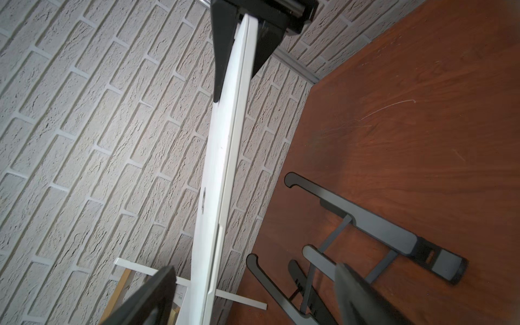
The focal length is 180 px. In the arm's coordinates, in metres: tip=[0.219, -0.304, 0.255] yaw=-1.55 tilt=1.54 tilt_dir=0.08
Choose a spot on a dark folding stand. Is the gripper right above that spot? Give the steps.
Dark folding stand: pixel (436, 259)
Spot straight below the gripper: below the picture
Offset right in the picture ≈ 0.024 m
Offset up in the picture ≈ 0.076 m
Picture right, in the arm's axes = (cos(yaw), sin(yaw)) = (cos(-1.55), sin(-1.55)) = (0.021, -1.000)
Picture up, in the arm's axes = (-sin(yaw), cos(yaw)) = (1.000, 0.021)
Move = offset right × picture right + offset up × picture up = 0.024 × (0.021, -1.000) + 0.076 × (1.000, 0.021) = (0.077, -0.022) m
Target = tip + move = (0.219, -0.304) + (0.077, -0.022) = (0.296, -0.326) m
Distance to move = √(0.077² + (-0.022)²) = 0.080 m
Lined up (within 0.02 m)? 0.080 ≥ 0.02, so no
